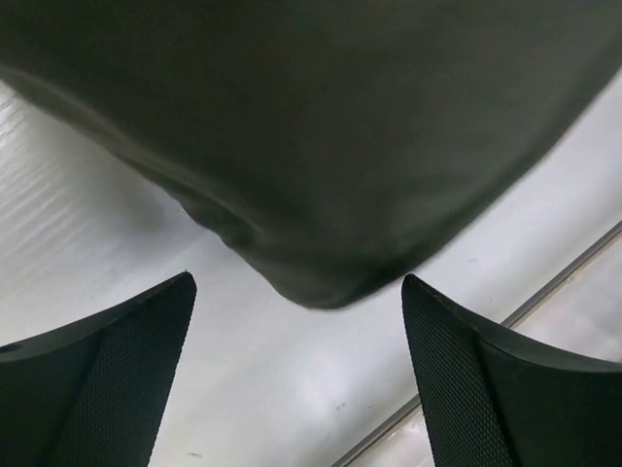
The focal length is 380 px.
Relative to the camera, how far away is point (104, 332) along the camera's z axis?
3.46 inches

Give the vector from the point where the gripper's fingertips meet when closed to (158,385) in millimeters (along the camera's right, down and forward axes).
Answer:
(-41, 29, -32)

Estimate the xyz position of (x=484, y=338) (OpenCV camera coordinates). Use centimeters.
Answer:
(3.9, 2.3, 8.6)

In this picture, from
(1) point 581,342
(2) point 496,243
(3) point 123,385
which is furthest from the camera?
(1) point 581,342

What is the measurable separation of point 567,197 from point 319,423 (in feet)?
0.902

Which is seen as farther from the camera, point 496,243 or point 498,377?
point 496,243

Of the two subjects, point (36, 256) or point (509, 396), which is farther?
point (36, 256)

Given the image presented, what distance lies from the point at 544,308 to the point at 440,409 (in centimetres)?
35.0

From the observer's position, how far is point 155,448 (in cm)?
24.2

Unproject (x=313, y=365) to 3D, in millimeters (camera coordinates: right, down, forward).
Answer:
(2, 91, 271)

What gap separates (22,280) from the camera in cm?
15.2

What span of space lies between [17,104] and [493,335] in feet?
0.511

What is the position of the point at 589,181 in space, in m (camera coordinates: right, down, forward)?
(0.226, -0.045, 0.307)

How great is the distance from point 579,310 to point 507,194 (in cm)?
27.6

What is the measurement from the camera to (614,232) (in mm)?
377

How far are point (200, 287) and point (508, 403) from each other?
15.3cm

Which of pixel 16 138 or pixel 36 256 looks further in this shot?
pixel 36 256

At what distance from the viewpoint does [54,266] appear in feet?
0.506

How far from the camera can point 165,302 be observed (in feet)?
0.401

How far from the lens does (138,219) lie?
16.0 centimetres

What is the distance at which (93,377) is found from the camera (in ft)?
0.270

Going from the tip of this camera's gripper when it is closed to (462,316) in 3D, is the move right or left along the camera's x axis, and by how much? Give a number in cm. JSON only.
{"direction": "right", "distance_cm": 4.6}

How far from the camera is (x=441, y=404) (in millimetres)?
104

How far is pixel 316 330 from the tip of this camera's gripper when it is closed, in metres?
0.111

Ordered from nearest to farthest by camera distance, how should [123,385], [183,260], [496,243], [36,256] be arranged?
[123,385]
[36,256]
[183,260]
[496,243]

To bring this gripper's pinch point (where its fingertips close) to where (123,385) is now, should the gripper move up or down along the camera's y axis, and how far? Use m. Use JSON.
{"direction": "down", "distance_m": 0.021}

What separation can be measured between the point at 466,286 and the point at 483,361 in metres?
0.247
